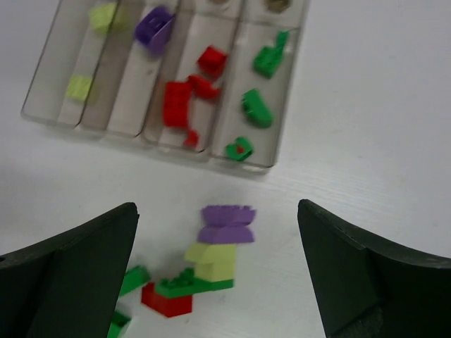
**Question:** If the image is read out row by row starting from the top, is the purple brick @ (152, 32) reached after the small red lego @ (177, 91)?
[A] no
[B] yes
**Answer:** [A]

**Question:** To make the centring error on the green brick @ (137, 277) worse, should the camera be rotated right or left?
[A] right
[B] left
**Answer:** [A]

**Question:** To push the small red lego @ (177, 91) away from the gripper, which side of it should your hand go on, right or left, as seen from the camera?
[A] right
[B] left
**Answer:** [A]

**Question:** Rotate this image 180 degrees: would the purple brick @ (152, 32) then appear higher than the small red lego @ (177, 91)?
[A] yes
[B] no
**Answer:** [B]

